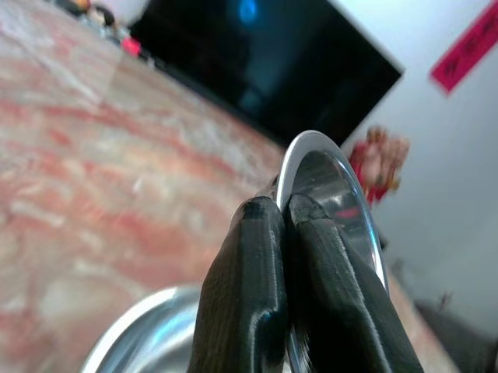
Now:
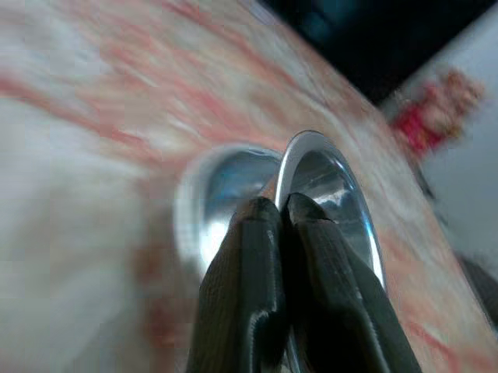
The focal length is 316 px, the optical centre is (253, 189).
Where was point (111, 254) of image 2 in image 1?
out of view
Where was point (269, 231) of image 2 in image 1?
on the gripper
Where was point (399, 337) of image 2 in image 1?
on the gripper
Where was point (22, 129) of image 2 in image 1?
out of view
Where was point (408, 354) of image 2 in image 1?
on the gripper
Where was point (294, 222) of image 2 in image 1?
on the gripper
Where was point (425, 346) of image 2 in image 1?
out of view
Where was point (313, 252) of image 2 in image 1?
on the gripper
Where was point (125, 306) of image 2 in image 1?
out of view
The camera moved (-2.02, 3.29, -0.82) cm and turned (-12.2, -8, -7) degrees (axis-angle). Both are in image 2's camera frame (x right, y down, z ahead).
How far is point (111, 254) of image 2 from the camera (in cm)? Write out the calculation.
In image 1: out of view, so can't triangulate
Depth by eye ≈ 16.6 cm
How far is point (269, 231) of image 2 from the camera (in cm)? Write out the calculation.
In image 1: it moves with the camera, so can't triangulate
Depth by eye ≈ 7.0 cm
